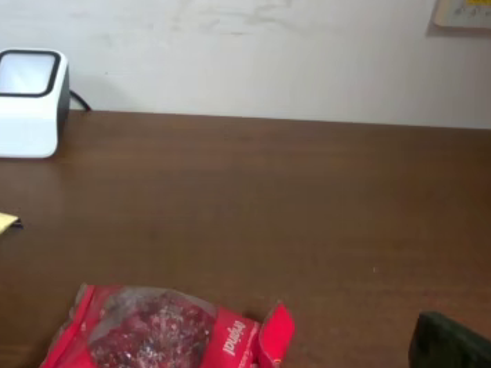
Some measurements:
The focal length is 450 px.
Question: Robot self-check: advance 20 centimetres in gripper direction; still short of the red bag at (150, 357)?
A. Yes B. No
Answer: B. No

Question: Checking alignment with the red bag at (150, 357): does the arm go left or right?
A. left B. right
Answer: A. left

